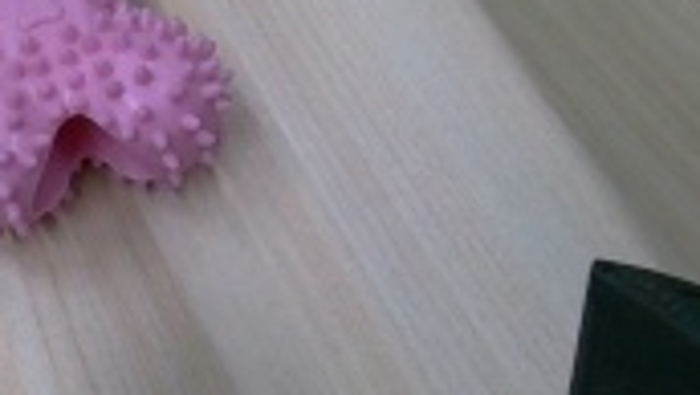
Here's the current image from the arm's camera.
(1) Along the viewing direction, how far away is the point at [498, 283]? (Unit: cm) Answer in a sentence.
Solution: Its depth is about 17.2cm.
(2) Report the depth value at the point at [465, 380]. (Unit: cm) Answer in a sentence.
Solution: It's about 16.4cm away.
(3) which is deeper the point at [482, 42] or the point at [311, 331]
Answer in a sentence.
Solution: The point at [482, 42] is the farther one.
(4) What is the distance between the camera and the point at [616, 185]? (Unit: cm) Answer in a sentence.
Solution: It's 18.2cm away.
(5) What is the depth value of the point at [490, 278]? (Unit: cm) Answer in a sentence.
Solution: It's 17.2cm away.
